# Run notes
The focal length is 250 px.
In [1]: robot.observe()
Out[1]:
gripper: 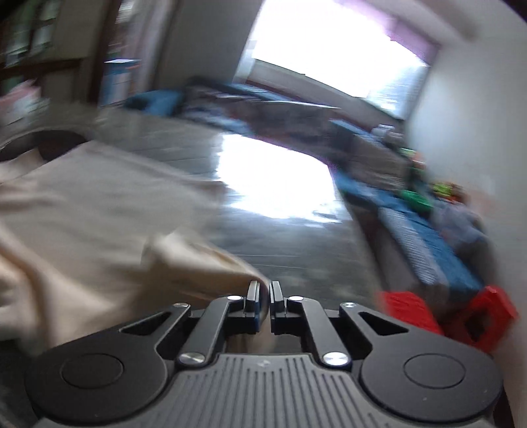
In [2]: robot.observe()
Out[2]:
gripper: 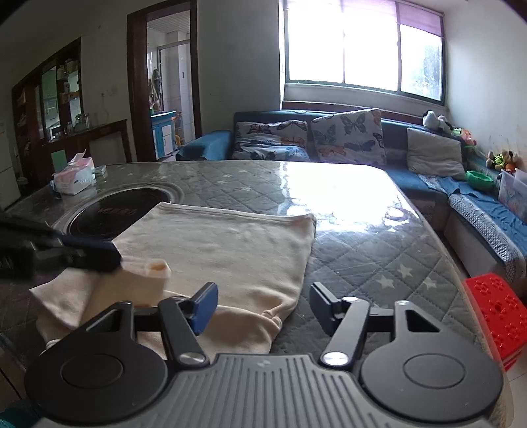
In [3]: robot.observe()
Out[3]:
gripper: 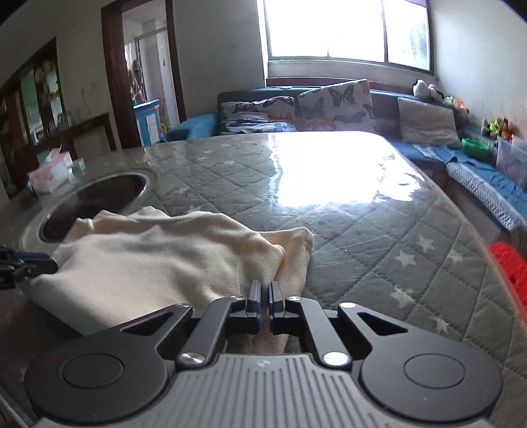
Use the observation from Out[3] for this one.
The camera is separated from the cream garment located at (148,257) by 0.19 m.
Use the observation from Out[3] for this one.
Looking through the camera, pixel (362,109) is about 1.60 m away.
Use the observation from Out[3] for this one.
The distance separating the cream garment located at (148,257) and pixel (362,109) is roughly 1.90 m.
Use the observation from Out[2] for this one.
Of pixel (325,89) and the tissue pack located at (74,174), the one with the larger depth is pixel (325,89).
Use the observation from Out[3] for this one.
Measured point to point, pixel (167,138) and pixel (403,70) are 2.51 m apart.
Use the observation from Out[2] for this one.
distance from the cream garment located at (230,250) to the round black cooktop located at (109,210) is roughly 0.31 m
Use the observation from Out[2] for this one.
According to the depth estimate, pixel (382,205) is 0.42 m from the camera.
